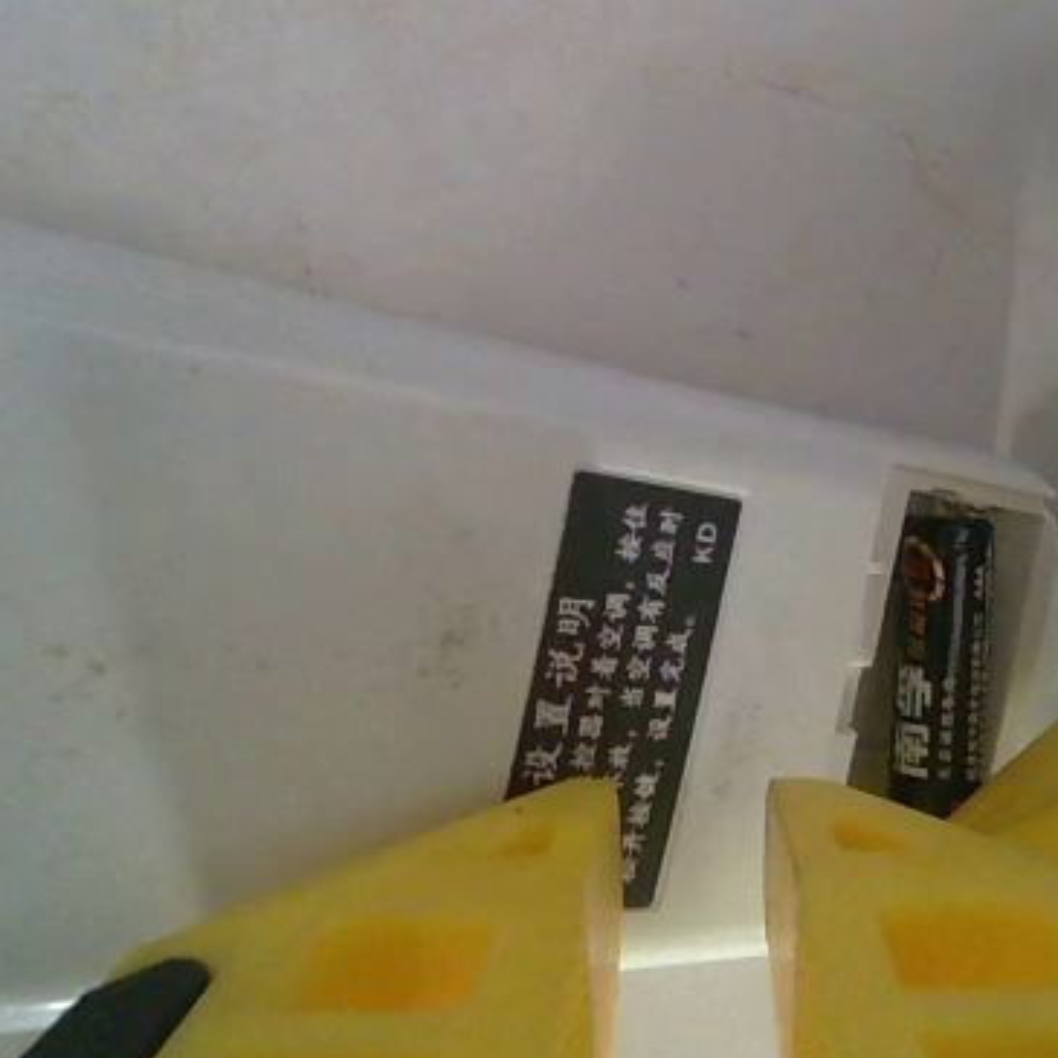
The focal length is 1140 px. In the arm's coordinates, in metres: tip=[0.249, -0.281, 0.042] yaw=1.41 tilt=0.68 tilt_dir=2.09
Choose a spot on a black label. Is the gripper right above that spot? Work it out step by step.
Black label: at (636, 589)
Going straight down, the gripper lands at: (647, 807)
Offset right in the image ≈ -0.001 m
Offset up in the image ≈ 0.020 m
Image right, in the arm's axes = (cos(yaw), sin(yaw)) = (cos(1.41), sin(1.41)) = (0.160, 0.987)
Image up, in the arm's axes = (-sin(yaw), cos(yaw)) = (-0.987, 0.160)
Move = offset right × image right + offset up × image up = -0.001 × (0.160, 0.987) + 0.020 × (-0.987, 0.160) = (-0.020, 0.002) m
Goal = tip + move = (0.249, -0.281) + (-0.020, 0.002) = (0.229, -0.279) m
Length of the move = √((-0.020)² + 0.002²) = 0.02010 m
Lined up (within 0.02 m)? 0.02010 ≥ 0.02, so no
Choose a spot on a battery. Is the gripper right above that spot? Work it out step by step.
Battery: at (940, 572)
Going straight down, the gripper lands at: (647, 807)
Offset right in the image ≈ 0.039 m
Offset up in the image ≈ 0.016 m
Image right, in the arm's axes = (cos(yaw), sin(yaw)) = (cos(1.41), sin(1.41)) = (0.160, 0.987)
Image up, in the arm's axes = (-sin(yaw), cos(yaw)) = (-0.987, 0.160)
Move = offset right × image right + offset up × image up = 0.039 × (0.160, 0.987) + 0.016 × (-0.987, 0.160) = (-0.010, 0.041) m
Goal = tip + move = (0.249, -0.281) + (-0.010, 0.041) = (0.239, -0.240) m
Length of the move = √((-0.010)² + 0.041²) = 0.042 m
Lined up (within 0.02 m)? 0.042 ≥ 0.02, so no
